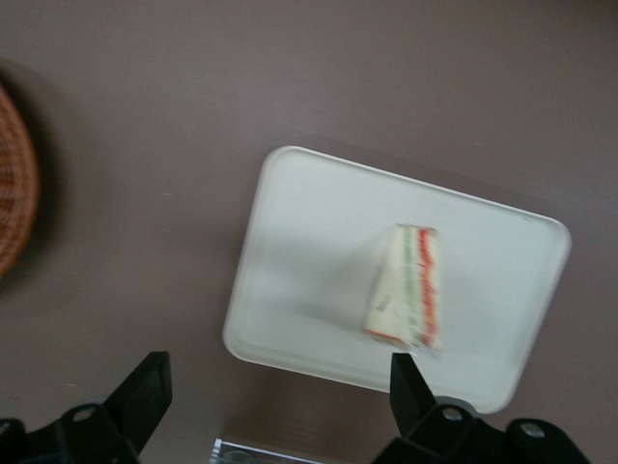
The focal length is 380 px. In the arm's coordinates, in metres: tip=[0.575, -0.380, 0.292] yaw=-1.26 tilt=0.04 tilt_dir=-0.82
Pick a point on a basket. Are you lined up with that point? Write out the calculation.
Basket: at (17, 163)
Where the gripper would land: (291, 244)
Offset right in the image: about -0.271 m
Offset up in the image: about 0.098 m
Image right, in the arm's axes = (cos(yaw), sin(yaw)) = (cos(-1.26), sin(-1.26)) = (0.306, -0.952)
Image up, in the arm's axes = (-sin(yaw), cos(yaw)) = (0.952, 0.306)
Move = offset right * image right + offset up * image up = -0.271 * (0.306, -0.952) + 0.098 * (0.952, 0.306) = (0.010, 0.288) m
New position = tip + move = (0.575, -0.380) + (0.010, 0.288) = (0.585, -0.092) m
Distance to move = sqrt(0.010^2 + 0.288^2) = 0.288 m
Lined up (within 0.02 m)? 0.288 >= 0.02, so no
